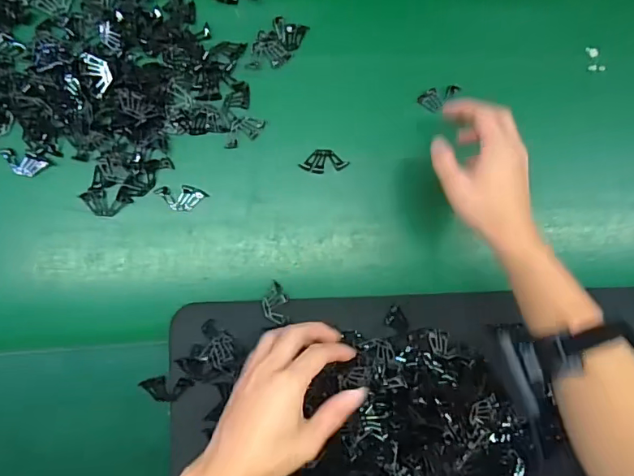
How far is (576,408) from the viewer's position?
0.357 metres

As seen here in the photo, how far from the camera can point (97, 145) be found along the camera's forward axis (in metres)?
0.481

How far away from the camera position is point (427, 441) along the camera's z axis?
0.476 meters

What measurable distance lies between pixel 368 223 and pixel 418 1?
0.897ft

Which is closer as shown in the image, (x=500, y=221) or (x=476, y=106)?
(x=500, y=221)

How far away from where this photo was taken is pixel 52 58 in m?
0.473

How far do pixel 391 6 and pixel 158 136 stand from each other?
307mm

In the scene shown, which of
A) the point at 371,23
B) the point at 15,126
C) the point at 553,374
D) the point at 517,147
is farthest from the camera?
the point at 371,23

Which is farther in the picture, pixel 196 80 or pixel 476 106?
pixel 196 80

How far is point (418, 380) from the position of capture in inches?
18.95

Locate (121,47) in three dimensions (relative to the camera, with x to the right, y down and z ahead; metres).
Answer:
(-0.199, -0.193, 0.483)

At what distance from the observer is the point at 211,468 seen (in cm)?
33.9

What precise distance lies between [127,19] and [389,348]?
0.428m

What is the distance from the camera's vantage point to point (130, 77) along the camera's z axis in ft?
1.571

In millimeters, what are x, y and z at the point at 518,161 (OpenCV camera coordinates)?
(174, -67, 418)

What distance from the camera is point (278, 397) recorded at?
0.360 metres

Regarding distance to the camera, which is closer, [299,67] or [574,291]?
[574,291]

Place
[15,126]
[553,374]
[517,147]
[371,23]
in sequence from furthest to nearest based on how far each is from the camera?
1. [371,23]
2. [15,126]
3. [517,147]
4. [553,374]

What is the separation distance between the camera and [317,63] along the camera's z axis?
51.9 centimetres

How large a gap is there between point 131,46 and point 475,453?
1.778 ft

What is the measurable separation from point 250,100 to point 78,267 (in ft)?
0.811

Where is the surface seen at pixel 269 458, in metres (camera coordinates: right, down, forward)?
(-0.035, 0.159, 0.345)

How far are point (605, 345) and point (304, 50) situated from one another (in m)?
0.395
